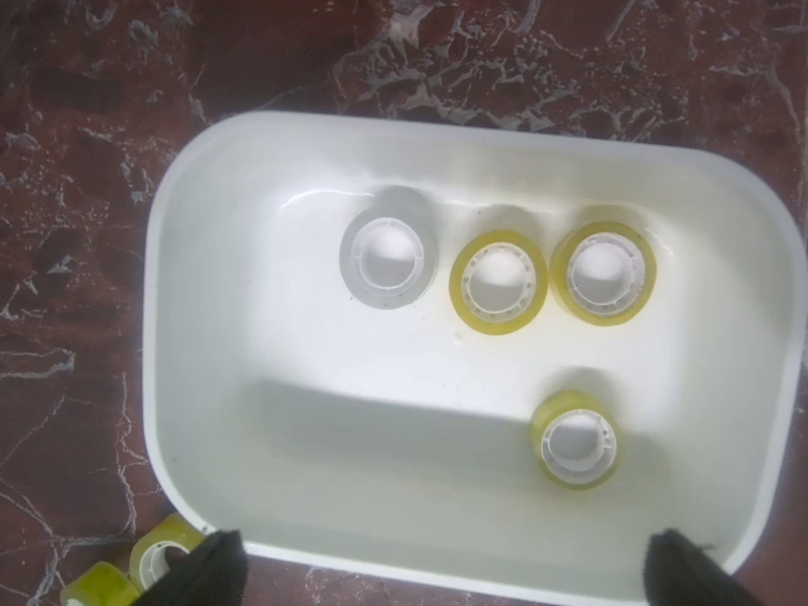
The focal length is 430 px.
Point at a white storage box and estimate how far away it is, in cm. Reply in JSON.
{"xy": [305, 462], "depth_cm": 22.8}
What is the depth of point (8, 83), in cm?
23.1
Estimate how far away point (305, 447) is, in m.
0.232
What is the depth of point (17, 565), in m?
0.261
